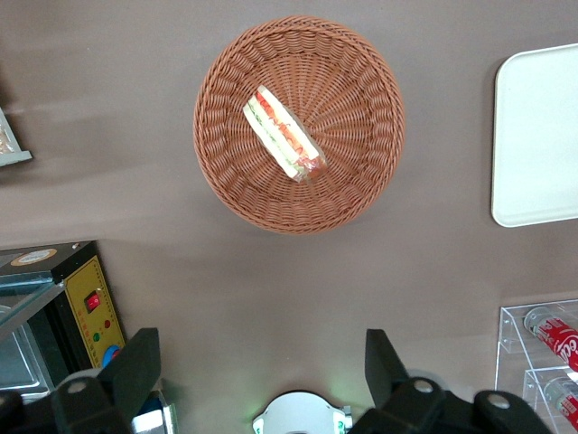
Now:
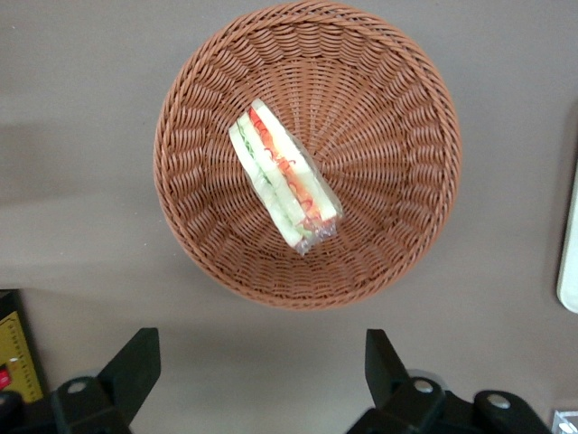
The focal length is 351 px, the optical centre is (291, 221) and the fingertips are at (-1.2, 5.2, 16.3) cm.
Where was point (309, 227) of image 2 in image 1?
[302, 164]
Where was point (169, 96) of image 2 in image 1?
[202, 87]
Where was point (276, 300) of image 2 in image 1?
[284, 228]
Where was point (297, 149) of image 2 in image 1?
[291, 116]
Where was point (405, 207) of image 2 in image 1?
[372, 155]
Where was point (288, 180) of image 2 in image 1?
[286, 137]
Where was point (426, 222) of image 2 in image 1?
[385, 163]
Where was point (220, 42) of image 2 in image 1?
[234, 48]
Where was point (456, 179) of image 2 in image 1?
[402, 130]
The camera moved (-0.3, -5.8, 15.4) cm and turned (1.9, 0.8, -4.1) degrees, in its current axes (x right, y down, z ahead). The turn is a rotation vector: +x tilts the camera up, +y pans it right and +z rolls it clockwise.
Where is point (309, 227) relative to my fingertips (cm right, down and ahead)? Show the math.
Same point in image 1: (302, 164)
Lens distortion: small
Corrected for the turn = (302, 164) rotated by (-1.9, -0.8, 4.1) degrees = (301, 177)
Parallax in y = 177 - 227 = -50 px
Pixels from centre = 177 - 221 = -44 px
Depth = (focal length · move down - pixels from centre · move ahead) / parallax = (351 · (-5.8) - (-44) · 15.4) / (-50) = (-2035.8 - (-677.6)) / (-50) = -1358.2 / (-50) = 27.2 cm
Right of the camera = (x - centre x) · depth / focal length = (309 - 291) · 27.2 / 351 = 1.4 cm
Down from the camera = (y - centre y) · depth / focal length = (227 - 221) · 27.2 / 351 = 0.5 cm
From the fingertips = (right, down, depth) - fingertips = (1.4, 0.5, 27.2) - (-1.2, 5.2, 16.3) = (2.6, -4.7, 10.9) cm
Would the fingertips close on that exact spot? no
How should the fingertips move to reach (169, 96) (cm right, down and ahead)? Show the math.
Same point in image 1: (202, 87)
Lens distortion: small
Corrected for the turn = (202, 87) rotated by (-1.9, -0.8, 4.1) degrees = (207, 94)
Parallax in x = 207 - 169 = 38 px
Pixels from centre = 207 - 291 = -84 px
Depth = (focal length · move right - pixels from centre · move ahead) / parallax = (351 · (-0.3) - (-84) · 15.4) / 38 = (-105.3 - (-1293.6)) / 38 = 1188.3 / 38 = 31.3 cm
Right of the camera ≈ -11.0 cm
Down from the camera ≈ -11.3 cm
From the fingertips = (right, down, depth) - fingertips = (-11.0, -11.3, 31.3) - (-1.2, 5.2, 16.3) = (-9.8, -16.5, 15.0) cm
Would the fingertips close on that exact spot? no
